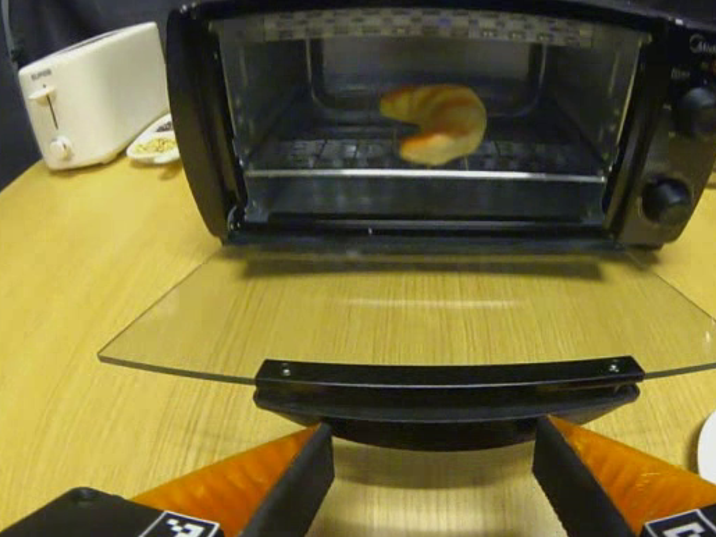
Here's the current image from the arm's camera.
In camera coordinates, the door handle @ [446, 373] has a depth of 13.9 cm.
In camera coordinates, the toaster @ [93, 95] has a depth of 38.5 cm.
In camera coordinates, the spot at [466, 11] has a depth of 17.6 cm.
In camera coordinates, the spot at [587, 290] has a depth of 24.9 cm.
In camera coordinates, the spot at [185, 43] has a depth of 19.5 cm.
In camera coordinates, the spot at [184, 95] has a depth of 21.7 cm.
